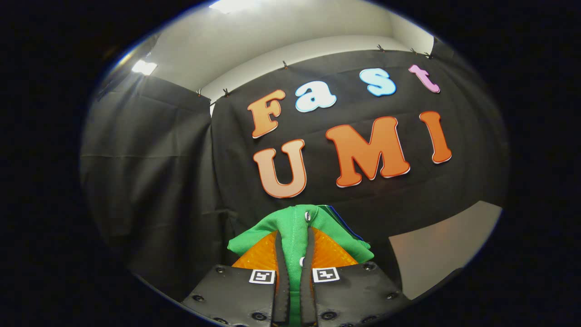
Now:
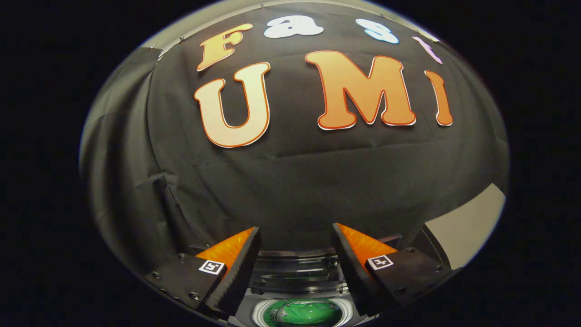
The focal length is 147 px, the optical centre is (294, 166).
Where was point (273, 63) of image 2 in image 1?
[306, 140]
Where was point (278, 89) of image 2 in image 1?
[310, 159]
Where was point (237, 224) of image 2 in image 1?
hidden
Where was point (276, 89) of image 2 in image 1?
[309, 159]
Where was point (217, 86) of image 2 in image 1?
[270, 154]
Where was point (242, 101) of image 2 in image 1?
[288, 167]
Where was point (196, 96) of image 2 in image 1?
[254, 158]
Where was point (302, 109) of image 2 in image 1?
[327, 174]
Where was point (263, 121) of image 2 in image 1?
[302, 182]
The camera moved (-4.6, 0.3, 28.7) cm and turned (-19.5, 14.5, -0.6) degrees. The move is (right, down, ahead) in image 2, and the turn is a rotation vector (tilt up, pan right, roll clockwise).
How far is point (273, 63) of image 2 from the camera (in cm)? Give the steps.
In image 1: (306, 140)
Lens distortion: too large to triangulate
Depth by eye: about 38.5 cm
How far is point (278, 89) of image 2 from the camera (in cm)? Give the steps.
In image 1: (310, 159)
Lens distortion: too large to triangulate
Depth by eye: about 41.6 cm
